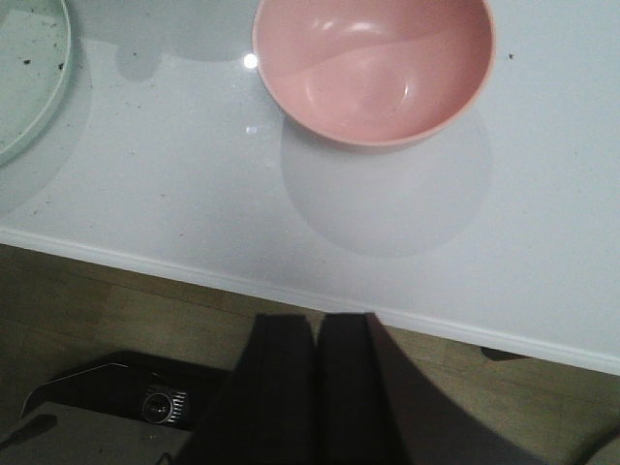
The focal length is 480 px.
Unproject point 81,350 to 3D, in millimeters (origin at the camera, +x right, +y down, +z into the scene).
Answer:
(-508, 291, 1085)

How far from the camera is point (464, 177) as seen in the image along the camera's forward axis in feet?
1.008

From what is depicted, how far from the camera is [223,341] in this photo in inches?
42.11

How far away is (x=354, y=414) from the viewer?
7.8 cm

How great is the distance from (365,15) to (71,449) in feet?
2.544

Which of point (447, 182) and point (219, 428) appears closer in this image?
point (219, 428)

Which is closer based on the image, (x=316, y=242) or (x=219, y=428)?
(x=219, y=428)

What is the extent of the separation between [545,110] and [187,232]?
0.247m

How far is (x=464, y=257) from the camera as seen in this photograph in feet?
0.965

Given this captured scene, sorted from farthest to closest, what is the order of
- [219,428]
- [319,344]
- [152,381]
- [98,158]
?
1. [152,381]
2. [98,158]
3. [319,344]
4. [219,428]

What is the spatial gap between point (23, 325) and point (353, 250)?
1082 mm

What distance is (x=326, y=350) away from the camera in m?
0.094

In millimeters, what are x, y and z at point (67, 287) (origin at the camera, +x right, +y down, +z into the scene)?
(-559, 154, 1121)

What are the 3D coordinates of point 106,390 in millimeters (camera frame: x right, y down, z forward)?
(-416, 351, 997)

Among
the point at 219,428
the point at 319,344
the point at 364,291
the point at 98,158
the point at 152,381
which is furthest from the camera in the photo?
the point at 152,381

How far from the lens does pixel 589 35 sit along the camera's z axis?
33.1cm

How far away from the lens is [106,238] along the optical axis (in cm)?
30.1

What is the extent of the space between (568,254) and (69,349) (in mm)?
1090

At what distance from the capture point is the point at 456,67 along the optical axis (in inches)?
11.76

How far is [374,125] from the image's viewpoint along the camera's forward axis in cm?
30.6

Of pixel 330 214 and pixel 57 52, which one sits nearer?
pixel 330 214

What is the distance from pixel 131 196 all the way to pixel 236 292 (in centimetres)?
9.3

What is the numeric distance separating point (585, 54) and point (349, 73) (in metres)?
0.163
